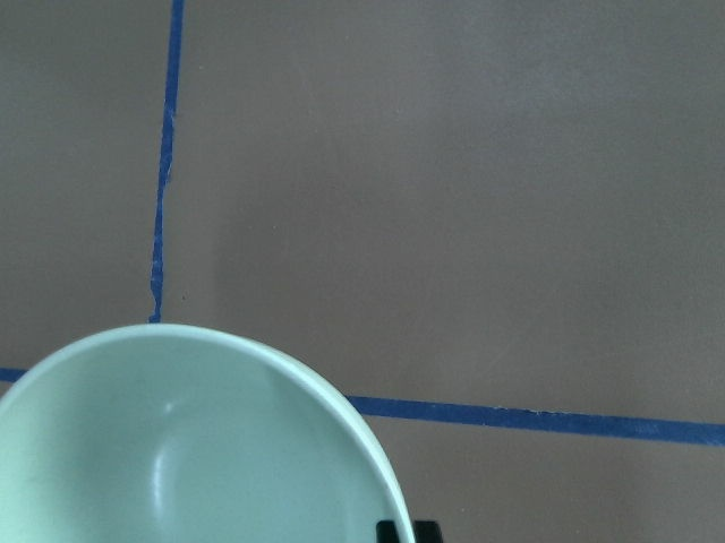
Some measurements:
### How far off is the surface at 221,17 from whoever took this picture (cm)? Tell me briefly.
34.0 cm from the camera.

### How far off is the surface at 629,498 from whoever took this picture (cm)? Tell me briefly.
24.8 cm from the camera.

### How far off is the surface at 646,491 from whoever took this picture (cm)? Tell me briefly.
24.6 cm from the camera.

